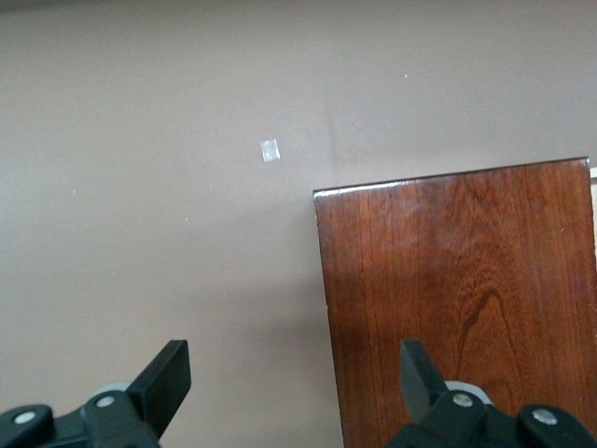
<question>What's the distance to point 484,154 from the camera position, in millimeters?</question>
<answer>534 millimeters</answer>
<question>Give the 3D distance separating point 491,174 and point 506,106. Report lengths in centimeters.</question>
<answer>26.7 centimeters</answer>
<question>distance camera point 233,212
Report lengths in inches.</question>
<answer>21.8 inches</answer>
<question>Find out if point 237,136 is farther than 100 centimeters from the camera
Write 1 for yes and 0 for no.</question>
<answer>0</answer>
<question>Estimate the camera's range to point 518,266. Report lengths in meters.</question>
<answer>0.337 meters</answer>
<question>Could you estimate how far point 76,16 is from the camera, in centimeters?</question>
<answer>54.4 centimeters</answer>
